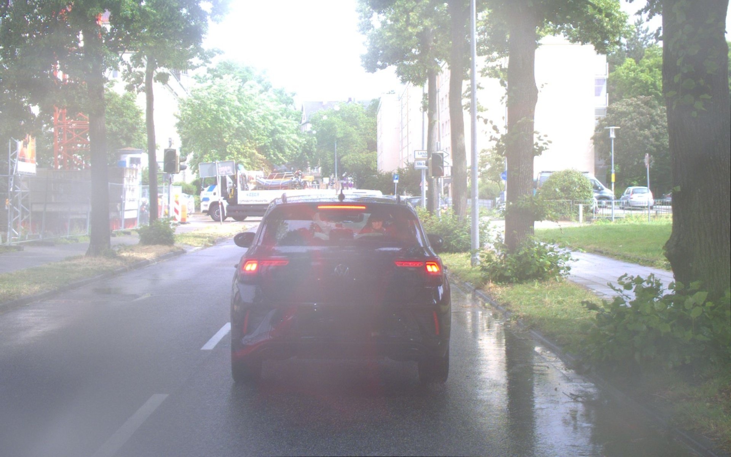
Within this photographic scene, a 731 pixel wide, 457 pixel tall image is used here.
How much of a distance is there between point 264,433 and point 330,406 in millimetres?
529

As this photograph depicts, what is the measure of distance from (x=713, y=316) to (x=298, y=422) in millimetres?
3210

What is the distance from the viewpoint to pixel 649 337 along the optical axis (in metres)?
9.55

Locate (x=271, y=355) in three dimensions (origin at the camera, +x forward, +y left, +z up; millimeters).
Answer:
(9817, 689, -981)

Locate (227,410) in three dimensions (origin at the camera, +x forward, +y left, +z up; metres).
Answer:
(9.71, 1.01, -1.38)

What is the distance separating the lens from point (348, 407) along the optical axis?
9.75 meters

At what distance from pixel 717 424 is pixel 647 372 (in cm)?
166

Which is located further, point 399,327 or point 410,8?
point 410,8

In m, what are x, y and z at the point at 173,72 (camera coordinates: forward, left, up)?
(37.36, 5.42, 4.31)

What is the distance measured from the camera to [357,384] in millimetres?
9802

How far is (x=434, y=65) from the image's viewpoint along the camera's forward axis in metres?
44.8

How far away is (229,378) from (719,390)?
358cm

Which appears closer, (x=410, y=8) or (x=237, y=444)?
(x=237, y=444)

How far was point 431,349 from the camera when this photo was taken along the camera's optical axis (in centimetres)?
984

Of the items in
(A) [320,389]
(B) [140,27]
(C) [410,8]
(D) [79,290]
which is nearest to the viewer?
(A) [320,389]

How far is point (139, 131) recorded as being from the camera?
75.5 metres

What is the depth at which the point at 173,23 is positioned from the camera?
104 feet

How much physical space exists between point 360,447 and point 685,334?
3.02 m

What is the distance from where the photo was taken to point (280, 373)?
9760 millimetres

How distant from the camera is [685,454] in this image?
9472 mm

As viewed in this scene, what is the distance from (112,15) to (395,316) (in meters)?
18.9

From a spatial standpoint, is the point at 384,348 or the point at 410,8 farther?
the point at 410,8

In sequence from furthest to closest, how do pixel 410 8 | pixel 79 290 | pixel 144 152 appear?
pixel 144 152 > pixel 410 8 > pixel 79 290
